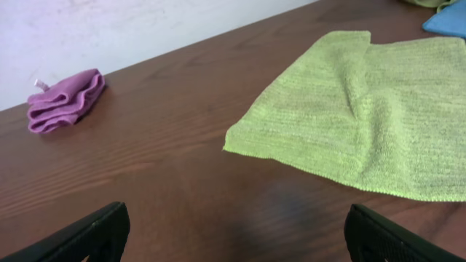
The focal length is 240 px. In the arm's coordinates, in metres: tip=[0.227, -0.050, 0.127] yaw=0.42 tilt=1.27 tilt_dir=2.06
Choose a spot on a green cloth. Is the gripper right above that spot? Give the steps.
Green cloth: pixel (357, 118)
Where the gripper would land: below the picture
Gap right in the picture ≈ 0.130 m
Gap up in the picture ≈ 0.183 m
Picture right, in the arm's axes = (cos(yaw), sin(yaw)) = (cos(0.42), sin(0.42)) = (0.913, 0.408)
Picture up, in the arm's axes = (-sin(yaw), cos(yaw)) = (-0.408, 0.913)
Move = gap right × picture right + gap up × picture up = 0.130 × (0.913, 0.408) + 0.183 × (-0.408, 0.913) = (0.044, 0.220) m
New position = tip + move = (0.227, -0.050) + (0.044, 0.220) = (0.271, 0.170) m
Length of the move = √(0.044² + 0.220²) = 0.224 m
Lined up (within 0.02 m)? 0.224 ≥ 0.02, so no
